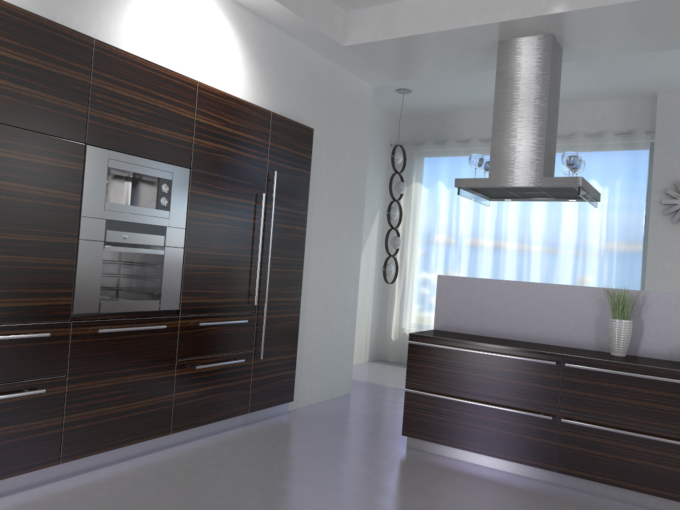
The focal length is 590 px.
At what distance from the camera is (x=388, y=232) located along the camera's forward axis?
7.08 m

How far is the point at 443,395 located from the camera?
423cm

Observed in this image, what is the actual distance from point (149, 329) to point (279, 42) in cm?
255

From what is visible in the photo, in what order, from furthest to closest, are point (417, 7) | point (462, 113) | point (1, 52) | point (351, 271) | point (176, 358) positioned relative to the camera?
point (462, 113)
point (351, 271)
point (417, 7)
point (176, 358)
point (1, 52)

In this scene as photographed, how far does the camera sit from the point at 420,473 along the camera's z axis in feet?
12.6

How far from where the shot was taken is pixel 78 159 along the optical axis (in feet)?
10.7

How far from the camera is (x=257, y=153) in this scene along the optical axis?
456 centimetres

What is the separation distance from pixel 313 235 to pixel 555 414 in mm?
2566

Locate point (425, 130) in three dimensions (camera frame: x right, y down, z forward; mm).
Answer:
(1201, -1739, 8225)

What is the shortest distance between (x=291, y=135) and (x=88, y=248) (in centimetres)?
210

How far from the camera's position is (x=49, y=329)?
3.19 m

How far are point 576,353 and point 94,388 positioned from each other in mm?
3043

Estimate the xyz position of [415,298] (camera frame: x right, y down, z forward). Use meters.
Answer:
(1.04, 0.60, 8.09)

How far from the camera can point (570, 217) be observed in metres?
7.08

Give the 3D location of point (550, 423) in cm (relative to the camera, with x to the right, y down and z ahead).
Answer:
(137, 110, 383)

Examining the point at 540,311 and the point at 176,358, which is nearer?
the point at 176,358

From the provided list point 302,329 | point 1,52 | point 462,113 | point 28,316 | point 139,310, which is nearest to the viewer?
point 1,52

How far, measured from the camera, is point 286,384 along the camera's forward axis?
505 cm

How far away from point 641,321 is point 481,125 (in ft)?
14.4

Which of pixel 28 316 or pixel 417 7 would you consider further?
pixel 417 7

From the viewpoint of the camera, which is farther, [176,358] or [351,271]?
[351,271]

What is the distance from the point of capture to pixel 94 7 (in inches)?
133

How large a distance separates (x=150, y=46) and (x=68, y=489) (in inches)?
105
